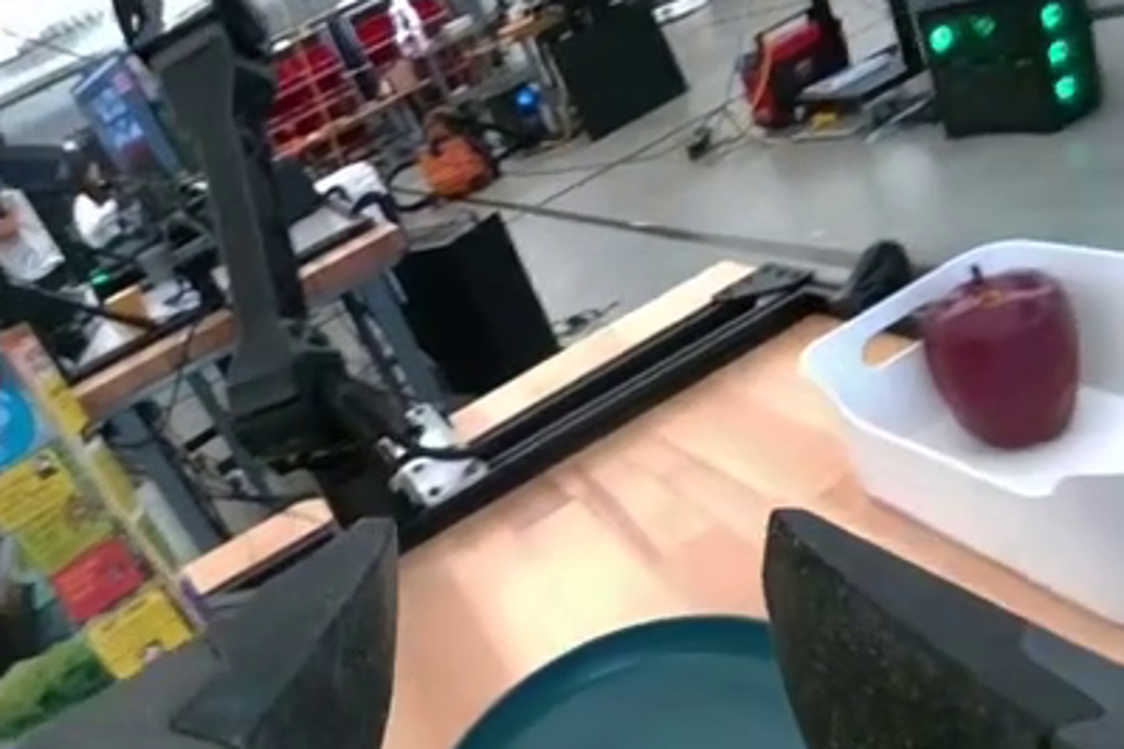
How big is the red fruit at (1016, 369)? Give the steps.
True size ≈ 8.9 cm
Edges: (964, 279), (1057, 438)
Apparent size = √((1057 − 964)² + (438 − 279)²) = 184 px
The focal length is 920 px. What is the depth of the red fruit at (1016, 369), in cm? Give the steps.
Depth = focal length × true size / apparent size = 920 × 8.9 / 184 = 44.5 cm
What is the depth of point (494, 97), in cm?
559.1
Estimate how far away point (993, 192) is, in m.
2.801
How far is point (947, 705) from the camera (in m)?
0.071
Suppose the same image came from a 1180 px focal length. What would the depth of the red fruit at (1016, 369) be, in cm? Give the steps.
Depth = focal length × true size / apparent size = 1180 × 8.9 / 184 = 57.1 cm
